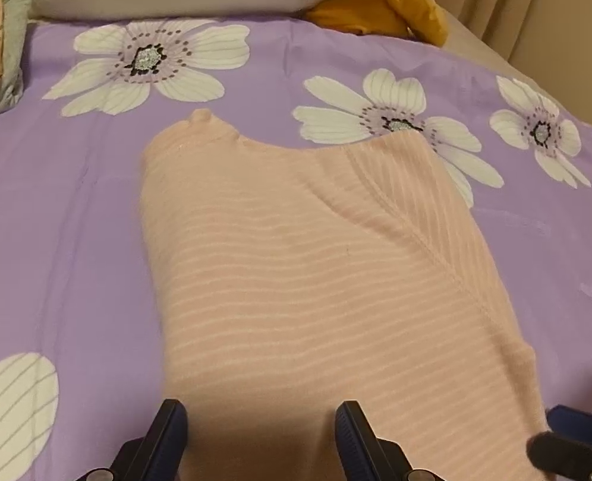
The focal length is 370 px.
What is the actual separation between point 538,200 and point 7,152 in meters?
0.543

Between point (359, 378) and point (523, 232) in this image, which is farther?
point (523, 232)

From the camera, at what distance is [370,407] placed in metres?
0.128

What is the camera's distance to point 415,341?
5.85 inches

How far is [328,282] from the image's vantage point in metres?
0.161

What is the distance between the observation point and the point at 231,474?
0.100 m

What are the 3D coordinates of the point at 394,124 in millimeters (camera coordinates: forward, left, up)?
(382, -108, 131)

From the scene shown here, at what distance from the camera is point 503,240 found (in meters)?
0.278

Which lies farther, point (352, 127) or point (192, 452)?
point (352, 127)

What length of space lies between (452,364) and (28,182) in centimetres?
29.9

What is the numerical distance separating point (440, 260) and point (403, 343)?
0.054 metres

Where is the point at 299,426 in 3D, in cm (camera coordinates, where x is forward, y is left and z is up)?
(11.5, -0.2, -6.4)

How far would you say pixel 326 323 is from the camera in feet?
0.483

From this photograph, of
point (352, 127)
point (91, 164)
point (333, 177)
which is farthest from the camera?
point (352, 127)

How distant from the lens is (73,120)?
0.292m

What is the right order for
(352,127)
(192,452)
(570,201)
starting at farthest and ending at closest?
(570,201), (352,127), (192,452)

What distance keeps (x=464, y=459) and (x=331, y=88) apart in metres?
0.398

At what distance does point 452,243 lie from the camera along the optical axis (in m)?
0.182

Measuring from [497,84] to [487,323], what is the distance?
47.4cm

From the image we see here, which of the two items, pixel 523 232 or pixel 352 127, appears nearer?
pixel 523 232

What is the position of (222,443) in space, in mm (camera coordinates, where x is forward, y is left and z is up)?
(105, 24, -66)

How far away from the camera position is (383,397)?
13.2 centimetres

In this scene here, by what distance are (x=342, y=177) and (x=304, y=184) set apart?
25 millimetres
